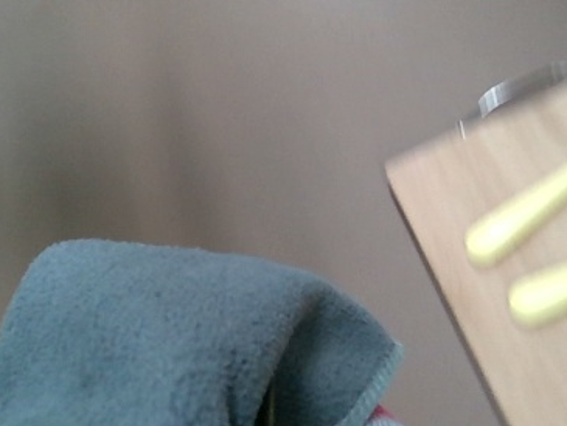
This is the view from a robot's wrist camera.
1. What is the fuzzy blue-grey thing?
It is a soft cloth that looks like a towel.
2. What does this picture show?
It shows a blue-grey cloth near a wooden board holding two pale yellow handle-like objects, over a plain grey-brown surface.
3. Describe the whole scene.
A fuzzy blue-grey cloth fills the lower left, with a bit of something red and white peeking out beside it. On the right is a light wooden board with two pale yellow handle-like objects on it, and a shiny metallic object sits just beyond its edge. The background is a plain grey-brown surface, and the picture is somewhat blurry.
4. Is the distance from the camera to the cloth at [156, 391] smaller than the distance from the camera to the surface at [148, 73]? Format: JSON
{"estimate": true}
